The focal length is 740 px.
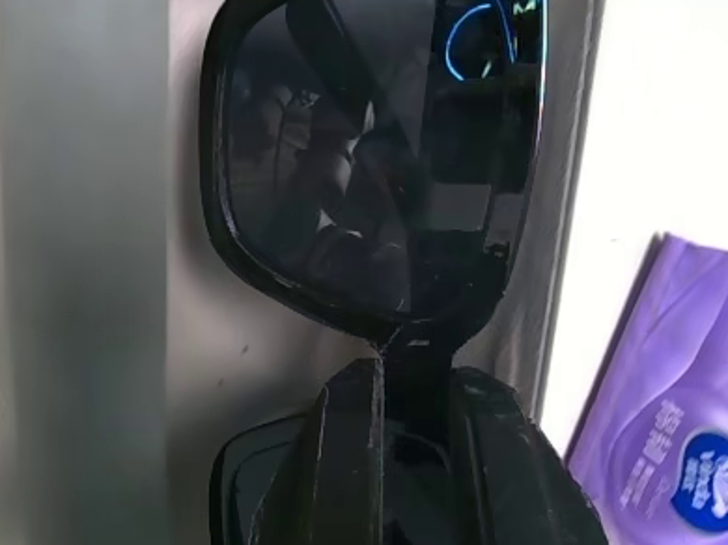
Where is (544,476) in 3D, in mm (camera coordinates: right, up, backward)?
(23, -26, -94)

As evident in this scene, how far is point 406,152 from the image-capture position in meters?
0.119

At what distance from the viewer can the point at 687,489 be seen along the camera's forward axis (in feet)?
0.649

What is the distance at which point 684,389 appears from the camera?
20.6 centimetres

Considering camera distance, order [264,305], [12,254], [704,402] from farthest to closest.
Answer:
1. [704,402]
2. [264,305]
3. [12,254]

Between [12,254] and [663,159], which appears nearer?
[12,254]

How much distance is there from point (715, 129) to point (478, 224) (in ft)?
0.513

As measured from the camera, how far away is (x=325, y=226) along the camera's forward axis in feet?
0.402

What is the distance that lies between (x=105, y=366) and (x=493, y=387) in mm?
63

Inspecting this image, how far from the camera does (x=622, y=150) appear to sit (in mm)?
216

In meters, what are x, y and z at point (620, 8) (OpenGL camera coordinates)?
(0.068, 0.070, -0.203)

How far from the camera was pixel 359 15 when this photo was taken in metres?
0.115

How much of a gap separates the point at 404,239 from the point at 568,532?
0.177 ft

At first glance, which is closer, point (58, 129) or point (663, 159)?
point (58, 129)

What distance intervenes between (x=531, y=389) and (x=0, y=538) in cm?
10.8

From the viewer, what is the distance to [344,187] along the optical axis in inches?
4.76

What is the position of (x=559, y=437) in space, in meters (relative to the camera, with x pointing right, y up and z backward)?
(0.061, -0.052, -0.229)

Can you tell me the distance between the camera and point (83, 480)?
0.120m

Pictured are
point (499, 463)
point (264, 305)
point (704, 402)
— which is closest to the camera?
point (499, 463)

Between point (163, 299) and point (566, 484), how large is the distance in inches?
2.70

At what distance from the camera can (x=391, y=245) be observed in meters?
0.122

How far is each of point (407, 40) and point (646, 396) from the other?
0.471 ft

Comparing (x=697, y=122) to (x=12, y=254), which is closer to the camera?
(x=12, y=254)
